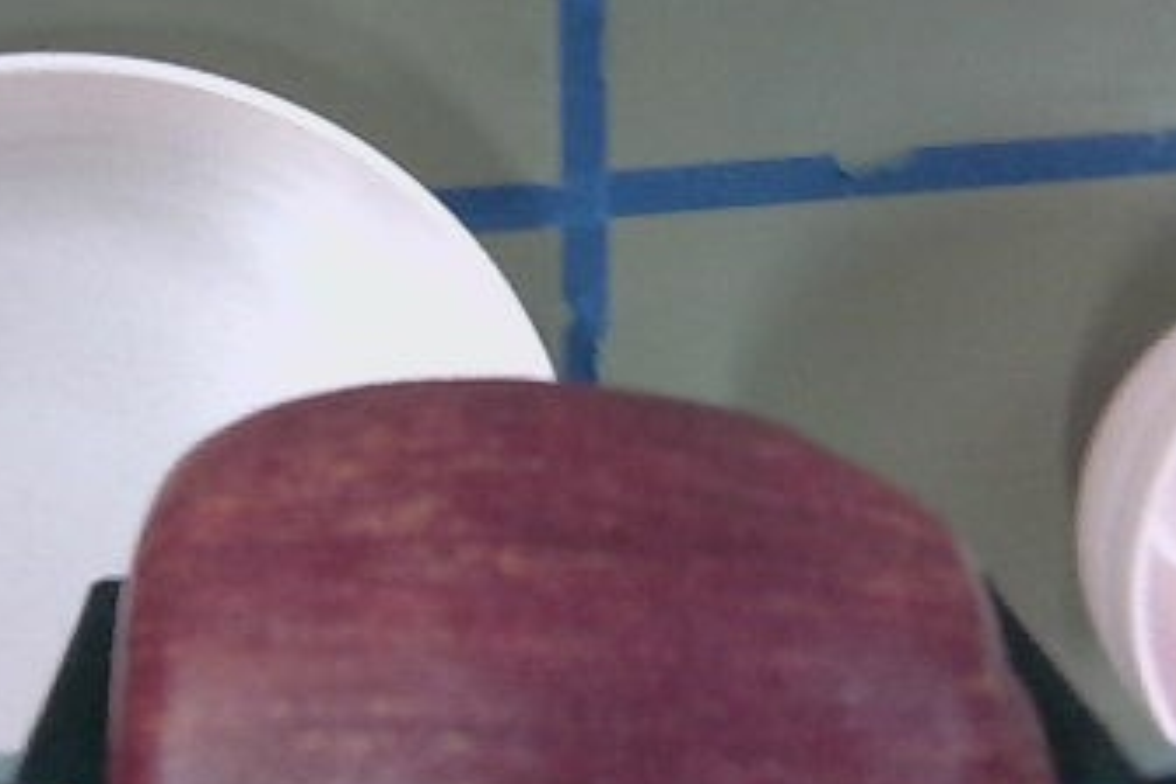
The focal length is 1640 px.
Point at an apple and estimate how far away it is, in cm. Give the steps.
Pixel: (575, 750)
Edge pixels: (110, 745), (1044, 745)
Span in pixels = 1044 − 110 = 934 px
Real span ≈ 6.7 cm
Depth = focal length × real span / span in pixels = 1640 × 6.7 / 934 = 11.8 cm
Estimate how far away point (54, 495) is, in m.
0.323
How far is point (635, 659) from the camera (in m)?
0.115
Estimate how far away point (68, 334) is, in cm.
31.7
